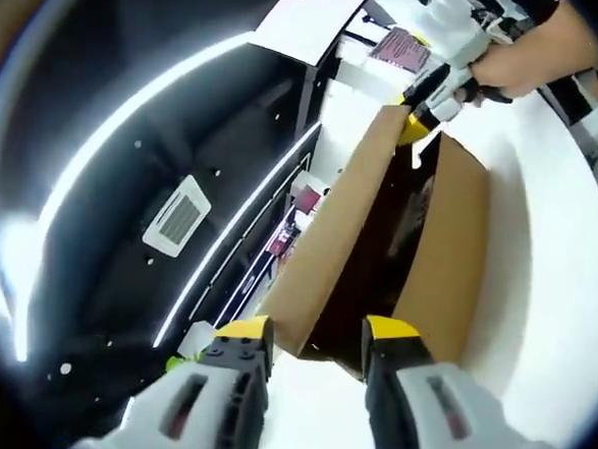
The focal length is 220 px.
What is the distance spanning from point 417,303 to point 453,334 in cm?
5.5

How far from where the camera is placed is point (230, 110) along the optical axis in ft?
7.91

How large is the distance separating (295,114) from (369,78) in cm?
176.9

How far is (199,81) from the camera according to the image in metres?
1.73

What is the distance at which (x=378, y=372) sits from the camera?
0.06 metres

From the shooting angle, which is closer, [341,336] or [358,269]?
[341,336]

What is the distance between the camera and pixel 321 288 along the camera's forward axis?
129mm

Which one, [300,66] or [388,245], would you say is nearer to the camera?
[388,245]

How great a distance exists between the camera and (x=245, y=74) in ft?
7.23

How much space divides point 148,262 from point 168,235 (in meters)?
0.48

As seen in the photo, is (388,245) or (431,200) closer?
(431,200)

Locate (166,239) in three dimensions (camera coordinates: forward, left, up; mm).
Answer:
(2315, 1657, -186)

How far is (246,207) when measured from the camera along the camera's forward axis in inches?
159.12

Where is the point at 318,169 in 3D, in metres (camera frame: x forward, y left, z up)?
(5.865, -0.532, 1.537)

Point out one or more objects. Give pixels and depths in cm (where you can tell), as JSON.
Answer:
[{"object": "white table", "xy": [552, 283]}, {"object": "brown cardboard shoe box", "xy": [450, 242], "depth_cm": 15.7}]

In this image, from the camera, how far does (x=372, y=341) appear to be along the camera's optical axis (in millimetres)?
82

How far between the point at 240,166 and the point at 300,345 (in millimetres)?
3489

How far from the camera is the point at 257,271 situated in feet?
17.35
